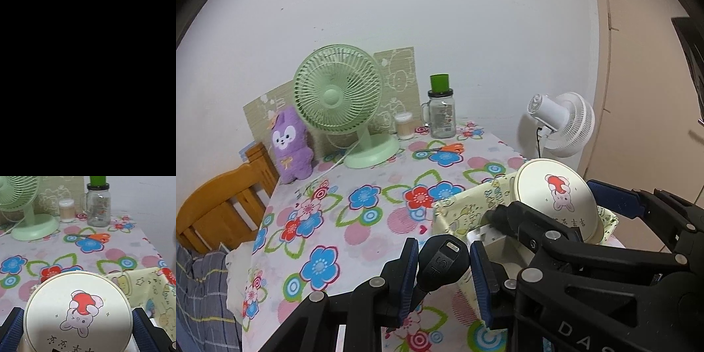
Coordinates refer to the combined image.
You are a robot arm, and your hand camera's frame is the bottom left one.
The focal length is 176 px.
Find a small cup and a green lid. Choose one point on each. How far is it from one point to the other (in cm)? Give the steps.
Small cup: at (67, 210), depth ≈ 59.5 cm
Green lid: at (98, 177), depth ≈ 47.9 cm
Gap in the image plane ≈ 12.1 cm
Depth gap = 59.5 - 47.9 = 11.6 cm
Total distance = √(gap in the image plane² + depth gap²) = √(12.1² + 11.6²) = 16.8 cm
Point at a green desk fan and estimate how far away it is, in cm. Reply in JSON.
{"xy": [11, 189], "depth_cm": 40.1}
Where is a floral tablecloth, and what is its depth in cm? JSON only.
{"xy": [11, 269], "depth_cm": 43.5}
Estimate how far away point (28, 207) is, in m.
0.535
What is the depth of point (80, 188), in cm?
62.3
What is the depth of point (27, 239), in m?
0.542
